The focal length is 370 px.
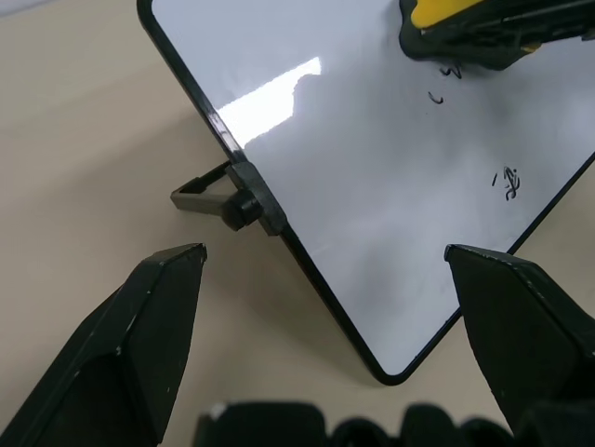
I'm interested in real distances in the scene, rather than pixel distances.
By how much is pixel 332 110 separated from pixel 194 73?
52 mm

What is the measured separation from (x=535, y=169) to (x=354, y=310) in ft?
0.43

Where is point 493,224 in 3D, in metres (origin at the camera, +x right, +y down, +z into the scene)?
(0.095, 0.000, 0.176)

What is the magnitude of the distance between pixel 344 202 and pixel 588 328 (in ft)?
0.29

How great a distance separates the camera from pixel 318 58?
140mm

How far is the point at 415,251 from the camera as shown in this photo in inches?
6.08

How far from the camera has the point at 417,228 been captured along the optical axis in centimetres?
15.6

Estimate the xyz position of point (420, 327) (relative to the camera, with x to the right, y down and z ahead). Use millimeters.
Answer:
(52, 43, 153)

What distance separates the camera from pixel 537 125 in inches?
7.68

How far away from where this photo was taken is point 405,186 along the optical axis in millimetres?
154

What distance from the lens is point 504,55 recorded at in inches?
6.46

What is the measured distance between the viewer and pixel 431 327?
0.511ft

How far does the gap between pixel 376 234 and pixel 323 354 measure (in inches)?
2.36

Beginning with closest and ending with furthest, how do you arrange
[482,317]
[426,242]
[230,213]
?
1. [482,317]
2. [230,213]
3. [426,242]

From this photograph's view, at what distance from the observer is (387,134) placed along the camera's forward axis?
0.498ft

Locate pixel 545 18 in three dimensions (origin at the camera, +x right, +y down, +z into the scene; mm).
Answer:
(99, -82, 143)

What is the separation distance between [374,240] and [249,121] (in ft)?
0.22

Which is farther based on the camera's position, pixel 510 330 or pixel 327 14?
pixel 327 14

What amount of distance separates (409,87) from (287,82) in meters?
0.06

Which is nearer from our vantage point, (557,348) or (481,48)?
(557,348)

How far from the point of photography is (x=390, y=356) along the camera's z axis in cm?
14.5

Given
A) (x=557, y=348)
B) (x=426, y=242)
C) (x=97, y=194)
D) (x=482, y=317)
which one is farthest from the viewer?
(x=97, y=194)

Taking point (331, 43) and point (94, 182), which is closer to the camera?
point (331, 43)
